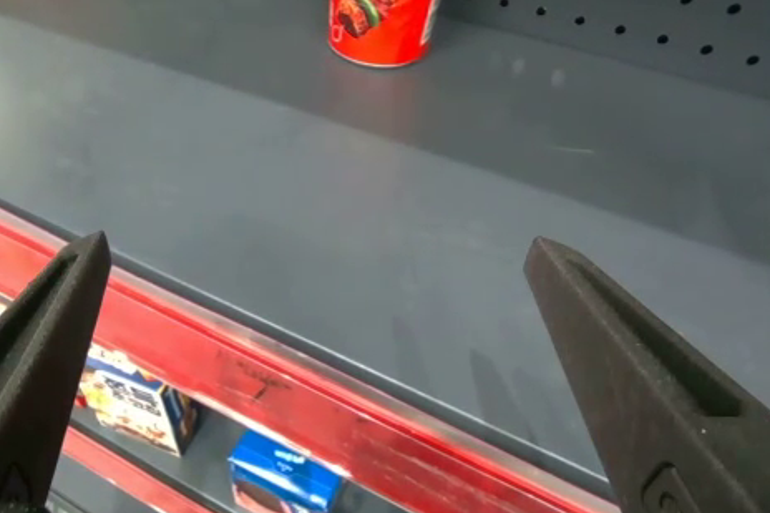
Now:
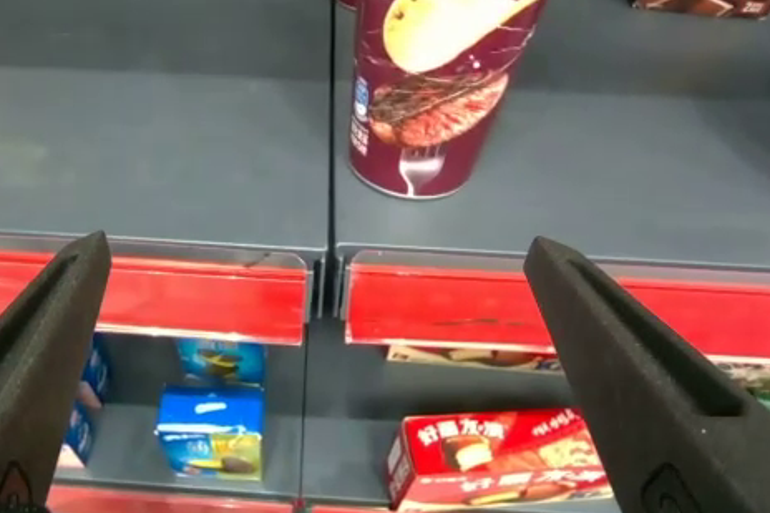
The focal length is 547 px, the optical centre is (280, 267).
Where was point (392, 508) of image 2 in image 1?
out of view
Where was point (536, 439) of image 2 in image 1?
out of view
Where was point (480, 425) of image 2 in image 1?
out of view
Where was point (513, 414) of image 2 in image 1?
out of view
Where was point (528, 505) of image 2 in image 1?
out of view
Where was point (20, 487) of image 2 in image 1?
on the gripper
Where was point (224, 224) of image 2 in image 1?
out of view
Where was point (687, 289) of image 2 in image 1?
out of view
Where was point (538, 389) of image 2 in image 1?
out of view
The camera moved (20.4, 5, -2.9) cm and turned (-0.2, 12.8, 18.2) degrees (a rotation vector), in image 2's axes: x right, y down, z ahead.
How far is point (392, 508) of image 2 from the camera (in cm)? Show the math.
Match in image 1: out of view, so can't triangulate
Estimated depth ≈ 54.6 cm
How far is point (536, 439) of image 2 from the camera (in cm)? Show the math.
Match in image 1: out of view, so can't triangulate
Estimated depth ≈ 48.2 cm
